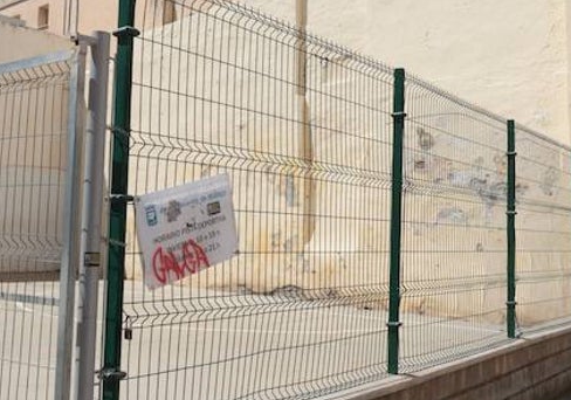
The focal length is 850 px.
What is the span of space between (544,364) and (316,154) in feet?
12.7

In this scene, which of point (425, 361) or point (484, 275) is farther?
point (484, 275)

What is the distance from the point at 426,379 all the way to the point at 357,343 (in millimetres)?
518

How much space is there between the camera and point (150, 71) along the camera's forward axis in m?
4.01

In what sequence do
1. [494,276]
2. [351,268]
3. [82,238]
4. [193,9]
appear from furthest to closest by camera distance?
[494,276] > [351,268] > [193,9] > [82,238]

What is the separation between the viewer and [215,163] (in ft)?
13.2

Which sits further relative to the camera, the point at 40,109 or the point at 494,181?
the point at 494,181

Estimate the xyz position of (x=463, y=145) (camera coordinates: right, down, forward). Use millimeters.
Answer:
(1706, -520, 7988)

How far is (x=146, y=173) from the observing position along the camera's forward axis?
3804 mm

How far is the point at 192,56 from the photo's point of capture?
171 inches

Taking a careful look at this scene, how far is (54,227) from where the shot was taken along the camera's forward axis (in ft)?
12.3

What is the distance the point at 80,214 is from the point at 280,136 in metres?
1.78

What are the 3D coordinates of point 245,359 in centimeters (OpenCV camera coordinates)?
(-21, 85, 473)

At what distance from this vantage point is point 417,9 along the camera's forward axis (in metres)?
12.7

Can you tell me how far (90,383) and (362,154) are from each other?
108 inches

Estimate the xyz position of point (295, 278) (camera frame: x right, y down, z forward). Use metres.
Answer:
(0.06, 0.43, 4.80)

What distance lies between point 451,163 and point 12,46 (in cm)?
1646

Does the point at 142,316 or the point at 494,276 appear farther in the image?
the point at 494,276

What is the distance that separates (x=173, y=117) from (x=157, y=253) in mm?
746

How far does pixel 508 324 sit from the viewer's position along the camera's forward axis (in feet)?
24.5

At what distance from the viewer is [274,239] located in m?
4.60

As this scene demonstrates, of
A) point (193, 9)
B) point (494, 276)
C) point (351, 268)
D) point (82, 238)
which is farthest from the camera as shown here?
point (494, 276)

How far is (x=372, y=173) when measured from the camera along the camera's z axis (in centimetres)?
558
